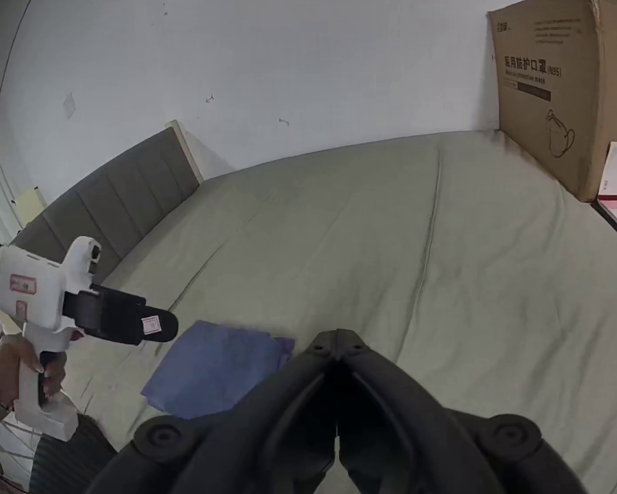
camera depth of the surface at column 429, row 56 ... 0.680 m
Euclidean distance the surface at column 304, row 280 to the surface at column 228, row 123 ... 0.983 m
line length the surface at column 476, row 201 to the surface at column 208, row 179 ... 1.310 m
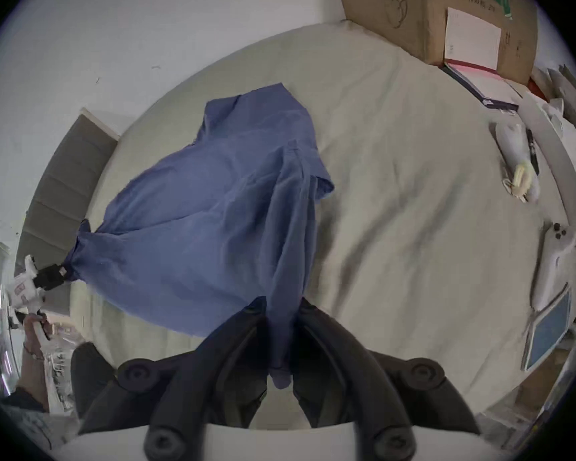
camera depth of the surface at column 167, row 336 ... 0.208 m
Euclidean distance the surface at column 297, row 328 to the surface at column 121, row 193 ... 0.507 m
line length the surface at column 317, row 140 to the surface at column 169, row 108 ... 0.680 m
